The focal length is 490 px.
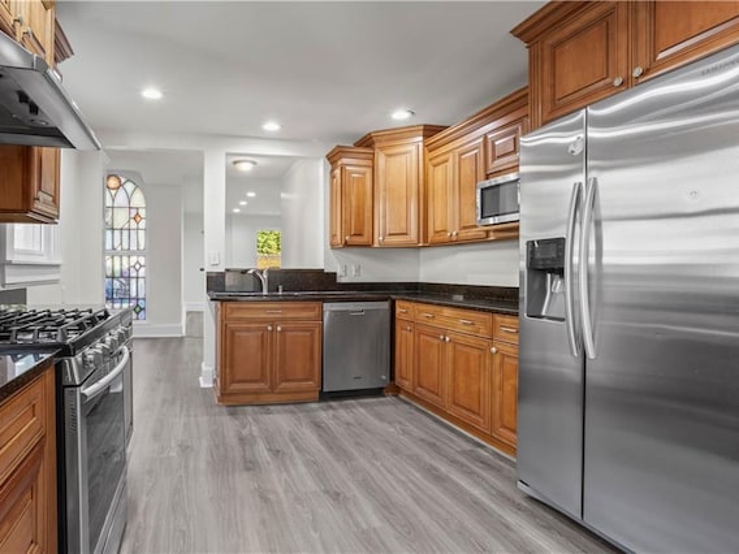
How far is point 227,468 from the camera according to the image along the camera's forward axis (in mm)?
2753

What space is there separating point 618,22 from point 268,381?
133 inches

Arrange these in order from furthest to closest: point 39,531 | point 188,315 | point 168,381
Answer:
point 188,315 → point 168,381 → point 39,531

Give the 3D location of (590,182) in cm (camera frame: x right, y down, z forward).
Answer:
(90, -39, 203)

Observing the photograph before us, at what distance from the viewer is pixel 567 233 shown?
81.7 inches

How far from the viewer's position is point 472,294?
4.12 m

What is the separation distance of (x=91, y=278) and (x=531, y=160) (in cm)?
448

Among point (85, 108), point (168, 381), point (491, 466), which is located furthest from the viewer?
point (168, 381)

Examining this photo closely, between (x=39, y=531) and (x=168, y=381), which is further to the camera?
(x=168, y=381)

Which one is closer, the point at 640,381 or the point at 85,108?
the point at 640,381

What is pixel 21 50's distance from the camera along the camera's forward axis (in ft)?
4.35

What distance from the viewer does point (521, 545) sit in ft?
6.66

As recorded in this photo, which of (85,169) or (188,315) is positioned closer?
(85,169)

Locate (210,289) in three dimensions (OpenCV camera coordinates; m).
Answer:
(-1.56, 0.12, 4.73)

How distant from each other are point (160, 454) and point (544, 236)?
99.1 inches

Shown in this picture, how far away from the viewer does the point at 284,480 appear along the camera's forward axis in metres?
2.61

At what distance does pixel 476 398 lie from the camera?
3172mm

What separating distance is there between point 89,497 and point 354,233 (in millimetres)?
3365

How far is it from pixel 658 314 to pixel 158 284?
738 cm

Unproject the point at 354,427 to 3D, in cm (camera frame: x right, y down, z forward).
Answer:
(-11, 109, 355)

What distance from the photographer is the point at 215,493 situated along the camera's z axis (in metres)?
2.44

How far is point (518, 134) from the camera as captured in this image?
10.3 ft

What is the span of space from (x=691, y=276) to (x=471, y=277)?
8.25 feet
